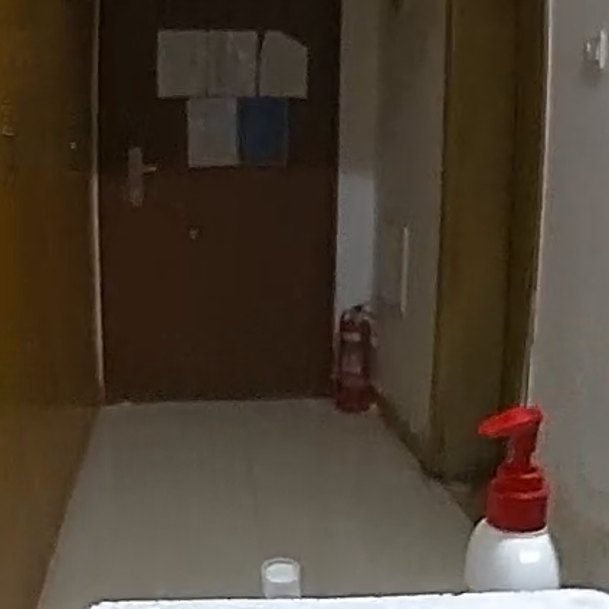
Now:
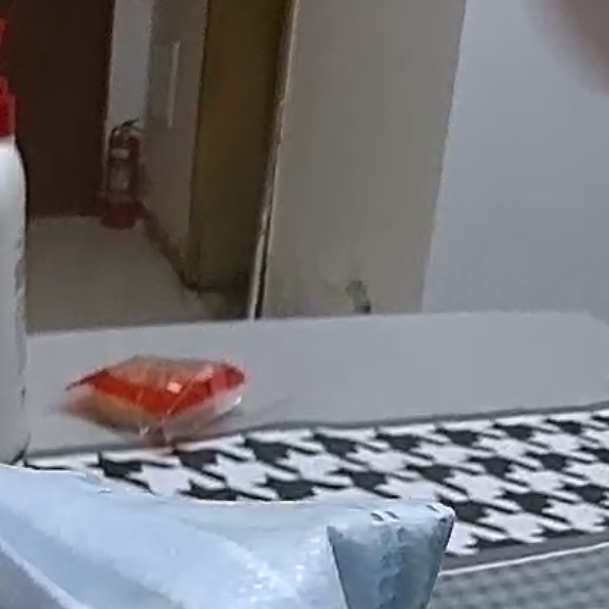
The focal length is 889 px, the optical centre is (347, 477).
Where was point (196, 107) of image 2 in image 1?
[433, 296]
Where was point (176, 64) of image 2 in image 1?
[407, 250]
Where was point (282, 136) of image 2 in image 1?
[535, 335]
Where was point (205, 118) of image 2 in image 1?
[444, 308]
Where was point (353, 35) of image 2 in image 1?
out of view
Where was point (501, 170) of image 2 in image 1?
out of view
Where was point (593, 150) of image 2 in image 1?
out of view
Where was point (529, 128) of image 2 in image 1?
out of view
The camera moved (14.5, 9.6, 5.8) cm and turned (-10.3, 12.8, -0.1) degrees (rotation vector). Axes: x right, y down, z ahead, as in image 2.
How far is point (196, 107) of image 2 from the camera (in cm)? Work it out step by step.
Same point in image 1: (433, 296)
Lens distortion: too large to triangulate
Estimated depth ~ 273.6 cm
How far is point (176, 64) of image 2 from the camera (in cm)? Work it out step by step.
Same point in image 1: (407, 250)
Lens distortion: too large to triangulate
Estimated depth ~ 294.3 cm
